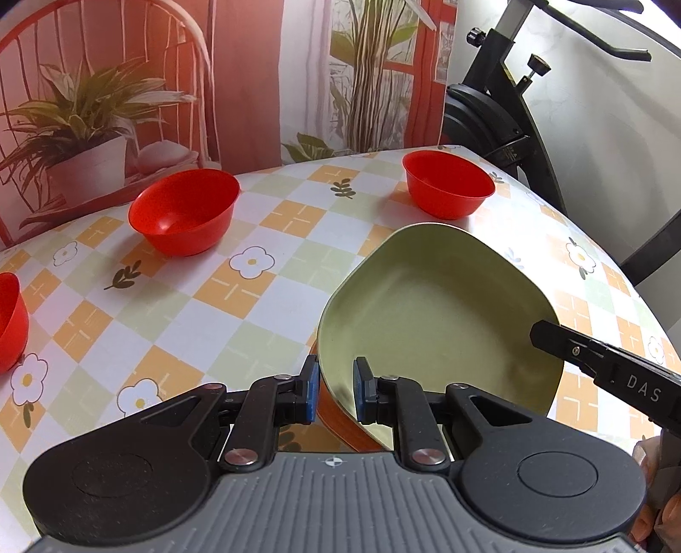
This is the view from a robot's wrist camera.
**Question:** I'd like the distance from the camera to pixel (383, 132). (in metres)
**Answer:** 0.622 m

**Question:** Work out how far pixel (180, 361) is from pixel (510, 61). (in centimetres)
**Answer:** 89.3 cm

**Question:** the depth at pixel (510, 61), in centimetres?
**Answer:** 54.8 cm

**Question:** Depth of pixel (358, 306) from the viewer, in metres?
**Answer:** 0.198 m

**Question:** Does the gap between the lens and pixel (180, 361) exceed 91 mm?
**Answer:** yes

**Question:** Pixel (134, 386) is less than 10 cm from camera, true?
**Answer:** no

